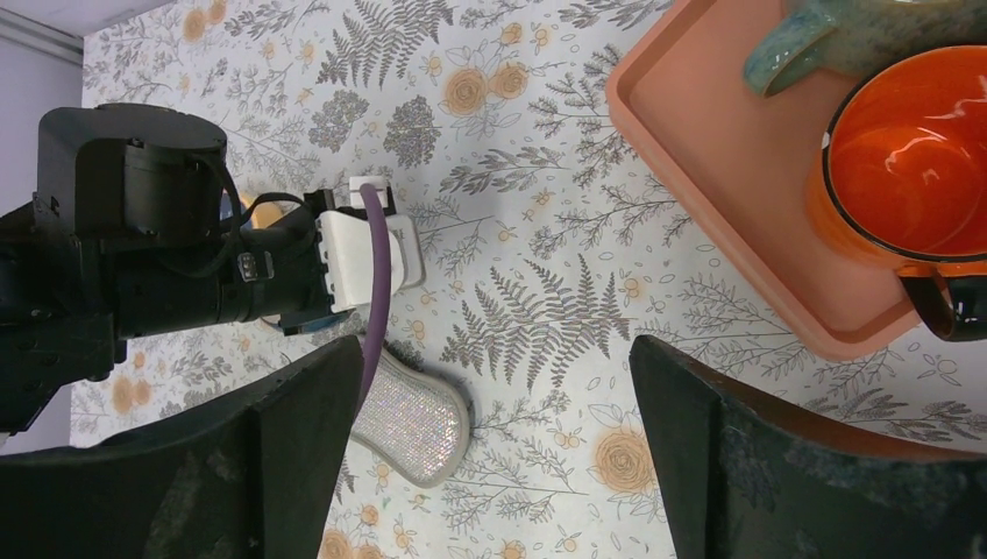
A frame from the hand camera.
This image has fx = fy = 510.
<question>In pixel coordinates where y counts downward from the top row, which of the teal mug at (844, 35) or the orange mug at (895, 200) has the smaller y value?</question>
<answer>The teal mug</answer>
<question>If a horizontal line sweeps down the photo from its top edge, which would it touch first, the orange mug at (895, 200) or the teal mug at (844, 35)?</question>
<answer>The teal mug</answer>
